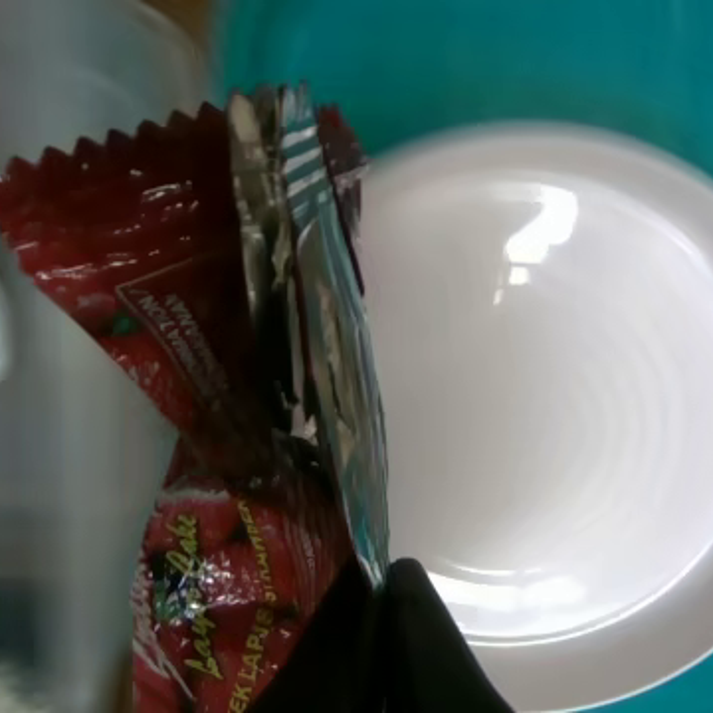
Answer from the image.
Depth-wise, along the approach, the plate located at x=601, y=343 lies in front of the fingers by 4.5 inches.
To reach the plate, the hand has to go right.
